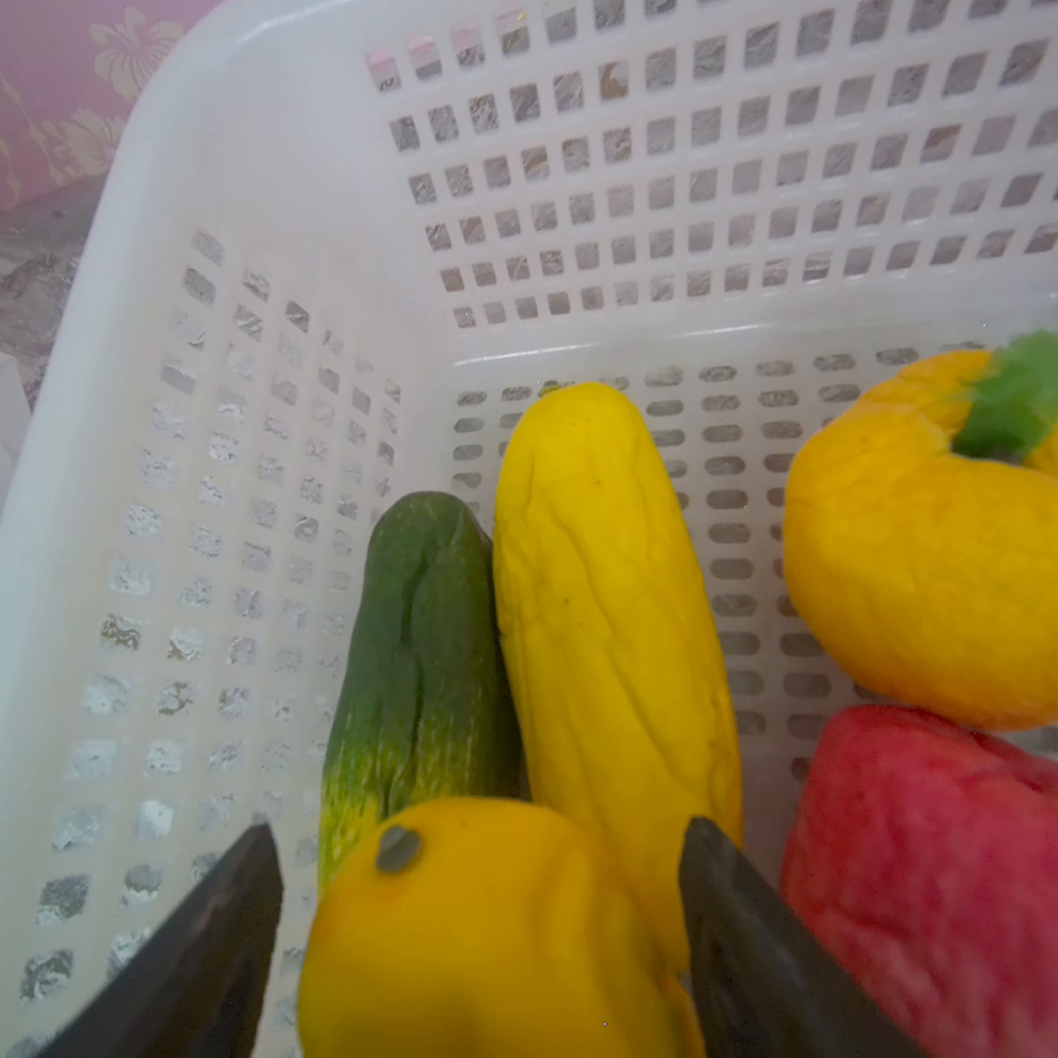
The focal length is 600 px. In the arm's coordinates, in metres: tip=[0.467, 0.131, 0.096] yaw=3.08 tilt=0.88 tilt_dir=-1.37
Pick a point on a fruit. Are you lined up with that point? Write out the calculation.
Fruit: at (609, 597)
Where the gripper would land, going straight down: (468, 854)
Offset right in the image ≈ 0.024 m
Offset up in the image ≈ 0.041 m
Image right, in the arm's axes = (cos(yaw), sin(yaw)) = (cos(3.08), sin(3.08)) = (-0.998, 0.062)
Image up, in the arm's axes = (-sin(yaw), cos(yaw)) = (-0.062, -0.998)
Move = offset right · image right + offset up · image up = 0.024 · (-0.998, 0.062) + 0.041 · (-0.062, -0.998) = (-0.026, -0.039) m
Target = tip + move = (0.467, 0.131) + (-0.026, -0.039) = (0.441, 0.092) m
Length of the move = √((-0.026)² + (-0.039)²) = 0.047 m
Lined up (within 0.02 m)? 0.047 ≥ 0.02, so no
